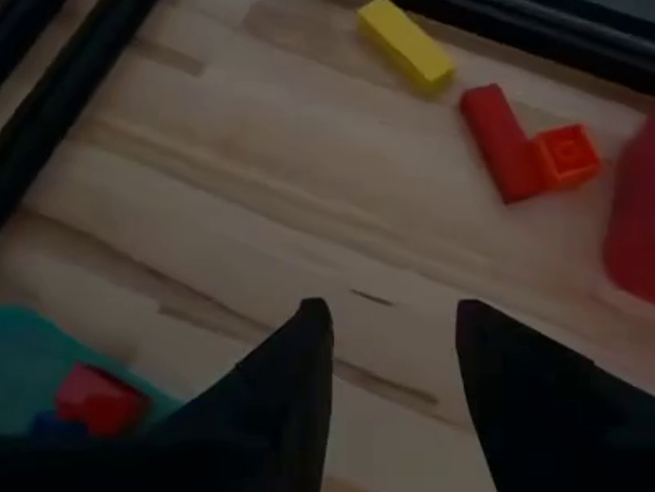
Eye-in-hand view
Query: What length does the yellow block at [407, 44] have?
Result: 3.1 inches
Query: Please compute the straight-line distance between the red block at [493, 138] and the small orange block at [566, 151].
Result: 1.7 inches
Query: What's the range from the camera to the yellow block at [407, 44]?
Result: 13.4 inches
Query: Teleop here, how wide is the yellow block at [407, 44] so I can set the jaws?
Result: 1.2 inches
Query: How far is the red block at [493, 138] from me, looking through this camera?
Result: 12.5 inches
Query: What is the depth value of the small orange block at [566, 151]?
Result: 12.4 inches
